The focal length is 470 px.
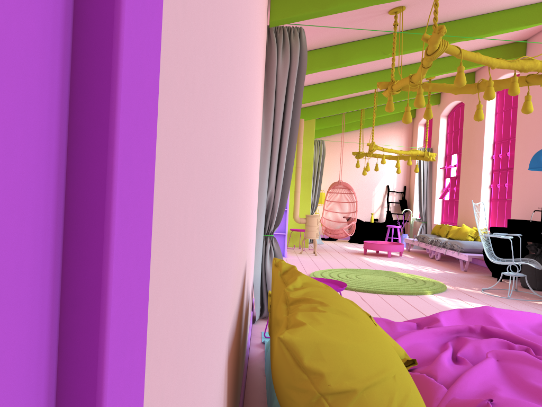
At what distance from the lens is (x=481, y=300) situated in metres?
5.74

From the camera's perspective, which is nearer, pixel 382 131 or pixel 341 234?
pixel 341 234

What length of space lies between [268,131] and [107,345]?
428cm

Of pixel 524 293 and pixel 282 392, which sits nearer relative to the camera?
pixel 282 392

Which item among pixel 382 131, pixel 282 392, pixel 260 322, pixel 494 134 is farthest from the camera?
pixel 382 131

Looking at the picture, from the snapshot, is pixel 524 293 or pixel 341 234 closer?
pixel 524 293

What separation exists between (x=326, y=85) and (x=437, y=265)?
4.06m

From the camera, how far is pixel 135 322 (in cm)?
26

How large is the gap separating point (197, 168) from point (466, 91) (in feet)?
16.8

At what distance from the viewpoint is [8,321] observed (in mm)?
173

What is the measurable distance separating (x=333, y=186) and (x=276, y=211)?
6630 mm

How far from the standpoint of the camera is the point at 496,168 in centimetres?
950

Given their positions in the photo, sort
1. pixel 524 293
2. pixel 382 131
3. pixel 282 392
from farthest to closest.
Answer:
1. pixel 382 131
2. pixel 524 293
3. pixel 282 392

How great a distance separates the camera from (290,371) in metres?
1.20

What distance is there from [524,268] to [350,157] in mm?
8079

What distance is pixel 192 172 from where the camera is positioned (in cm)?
48

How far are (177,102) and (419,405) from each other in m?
1.35

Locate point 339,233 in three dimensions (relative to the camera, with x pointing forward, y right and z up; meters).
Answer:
(10.45, 1.51, -0.55)

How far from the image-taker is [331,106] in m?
10.2

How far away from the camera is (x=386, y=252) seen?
11.1 m

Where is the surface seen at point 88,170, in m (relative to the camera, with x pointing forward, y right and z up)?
(0.21, -0.08, 0.02)

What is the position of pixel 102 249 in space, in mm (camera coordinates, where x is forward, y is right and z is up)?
(216, -77, -19)

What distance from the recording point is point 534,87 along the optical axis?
25.9 ft
